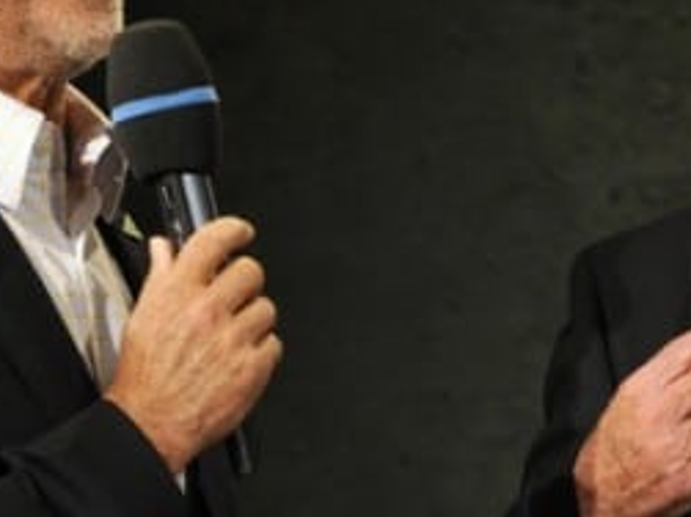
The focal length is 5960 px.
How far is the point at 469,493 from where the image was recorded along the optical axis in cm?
744

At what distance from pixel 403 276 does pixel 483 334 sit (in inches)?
5.8

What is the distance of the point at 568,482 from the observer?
4.66 meters

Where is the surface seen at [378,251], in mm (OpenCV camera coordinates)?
(42, -9, 7526)

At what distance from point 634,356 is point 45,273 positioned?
635 mm

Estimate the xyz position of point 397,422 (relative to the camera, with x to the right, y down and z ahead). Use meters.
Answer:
(0.07, 0.21, 7.50)

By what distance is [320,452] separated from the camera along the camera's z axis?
757 cm

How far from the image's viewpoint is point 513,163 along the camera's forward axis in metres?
7.41

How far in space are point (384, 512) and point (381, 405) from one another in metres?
0.14

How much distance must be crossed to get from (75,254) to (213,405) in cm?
47

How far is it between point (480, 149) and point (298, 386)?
1.30 ft

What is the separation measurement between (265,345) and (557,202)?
10.3 feet

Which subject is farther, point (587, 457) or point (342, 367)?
point (342, 367)

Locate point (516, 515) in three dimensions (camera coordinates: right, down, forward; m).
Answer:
(0.14, 0.21, 4.83)

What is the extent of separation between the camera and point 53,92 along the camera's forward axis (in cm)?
472

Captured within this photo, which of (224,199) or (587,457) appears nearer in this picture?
(587,457)

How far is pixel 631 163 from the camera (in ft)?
23.9

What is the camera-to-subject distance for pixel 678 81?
7233mm

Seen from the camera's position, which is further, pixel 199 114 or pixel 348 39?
pixel 348 39

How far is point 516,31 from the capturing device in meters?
7.41

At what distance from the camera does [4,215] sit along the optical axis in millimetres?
4541
